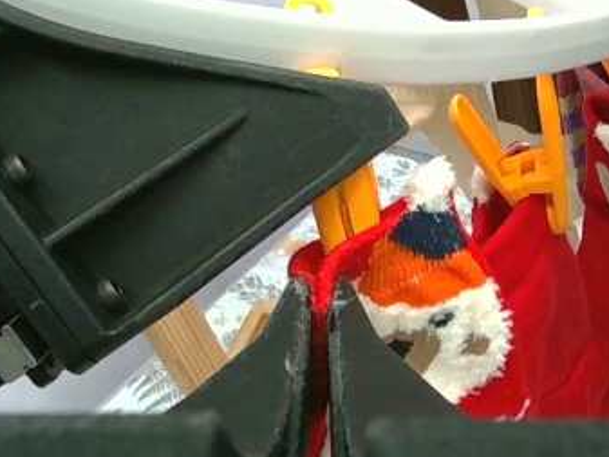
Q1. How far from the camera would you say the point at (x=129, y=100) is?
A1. 14.3 cm.

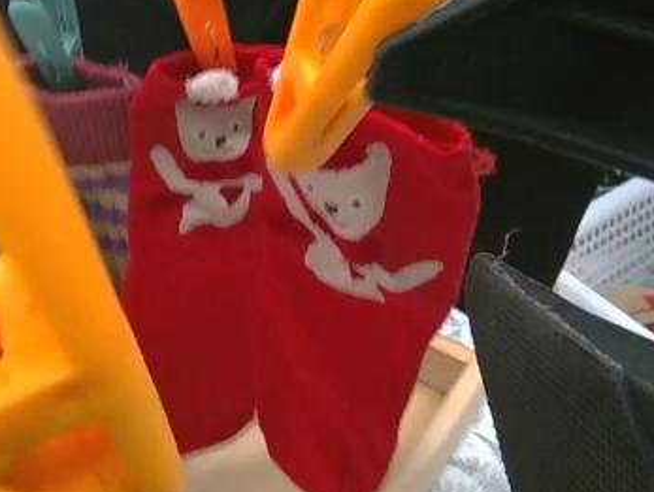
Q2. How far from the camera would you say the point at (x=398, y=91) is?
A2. 13.1 cm.

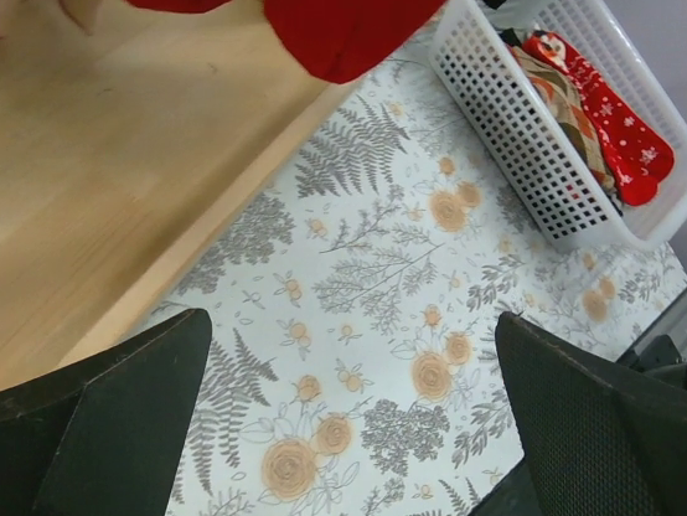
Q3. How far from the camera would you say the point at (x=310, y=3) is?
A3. 23.8 cm.

